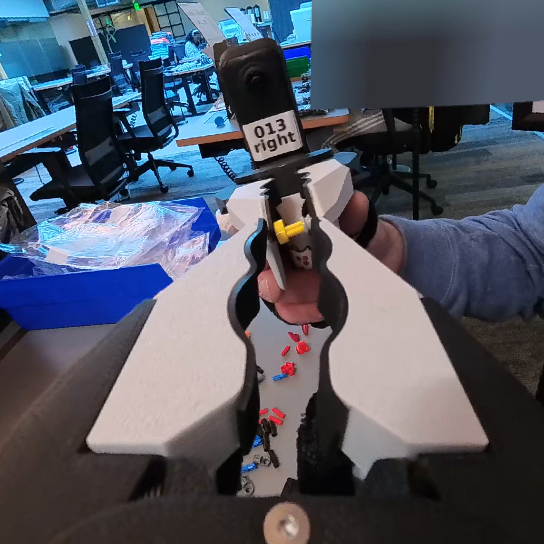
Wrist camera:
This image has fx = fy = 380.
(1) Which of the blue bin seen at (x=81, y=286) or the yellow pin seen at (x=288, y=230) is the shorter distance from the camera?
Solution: yellow pin
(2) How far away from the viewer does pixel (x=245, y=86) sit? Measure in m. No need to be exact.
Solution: 0.26
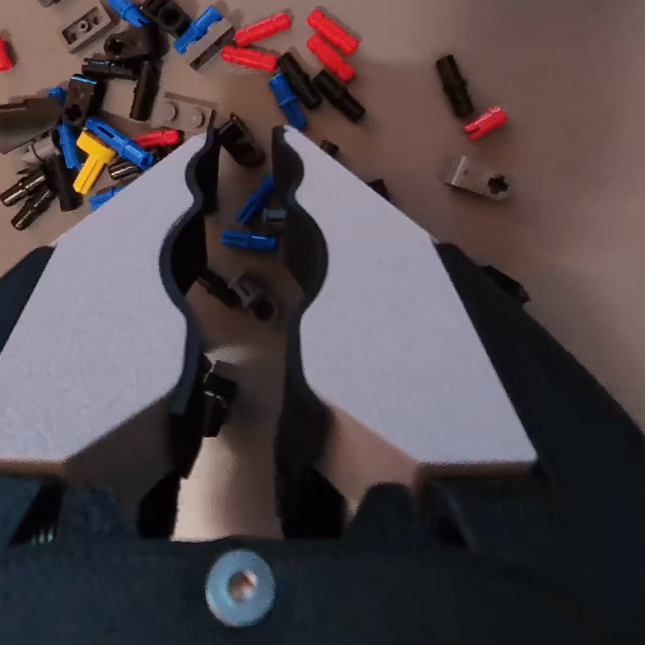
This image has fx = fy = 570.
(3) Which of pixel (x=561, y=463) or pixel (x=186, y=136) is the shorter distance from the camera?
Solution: pixel (x=561, y=463)
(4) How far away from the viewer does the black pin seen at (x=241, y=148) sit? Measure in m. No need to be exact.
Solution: 0.15
